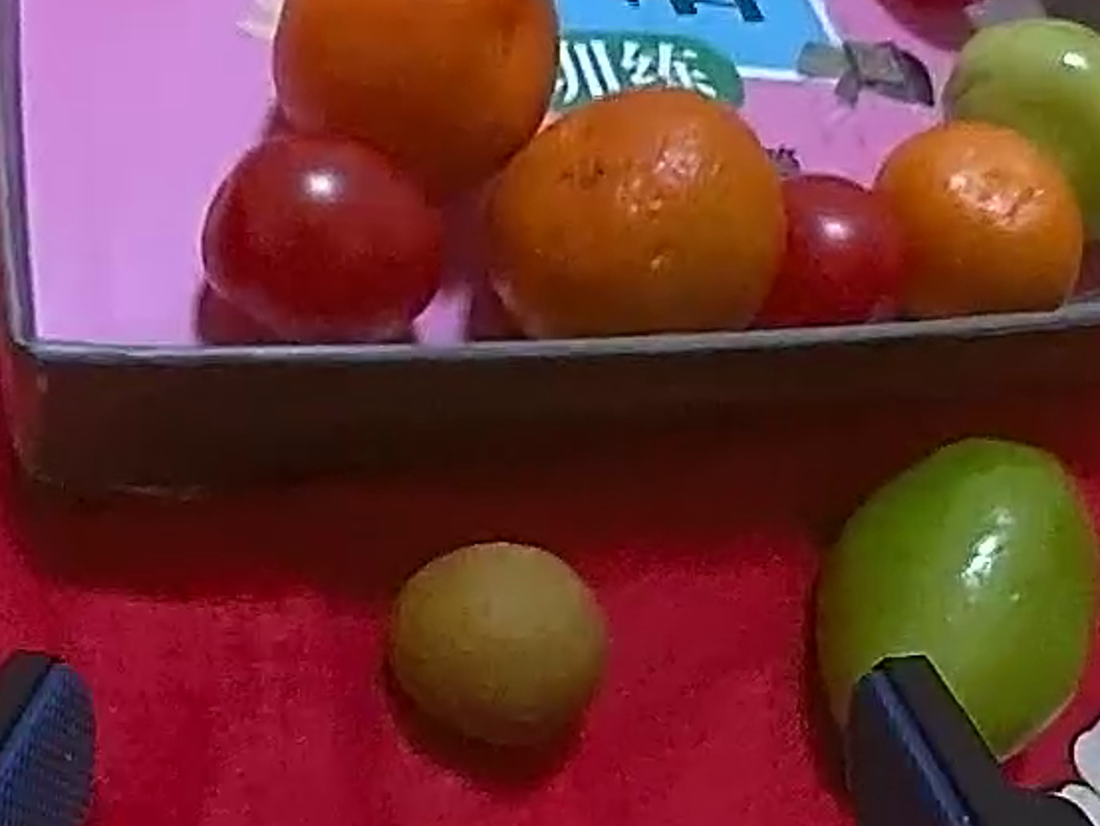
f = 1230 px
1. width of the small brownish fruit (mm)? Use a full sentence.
Side to side, the width of the small brownish fruit is about 28 mm.
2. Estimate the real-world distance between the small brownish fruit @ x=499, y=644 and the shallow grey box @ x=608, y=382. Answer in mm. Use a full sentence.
Between the small brownish fruit and the shallow grey box, the distance is 36 mm.
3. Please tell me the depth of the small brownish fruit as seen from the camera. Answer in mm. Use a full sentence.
The small brownish fruit lies at roughly 145 mm from the camera.
